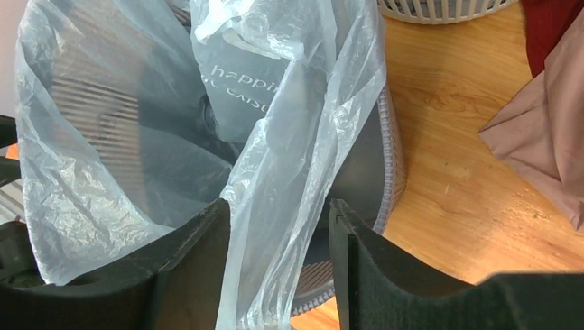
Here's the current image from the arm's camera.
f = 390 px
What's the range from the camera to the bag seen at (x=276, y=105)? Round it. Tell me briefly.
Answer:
7 inches or so.
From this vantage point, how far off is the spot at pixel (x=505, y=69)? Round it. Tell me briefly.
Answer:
17 inches.
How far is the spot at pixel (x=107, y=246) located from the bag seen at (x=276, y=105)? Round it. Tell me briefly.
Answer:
Best guess: 7 inches.
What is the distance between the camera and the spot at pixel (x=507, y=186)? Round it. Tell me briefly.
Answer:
Depth: 16 inches.
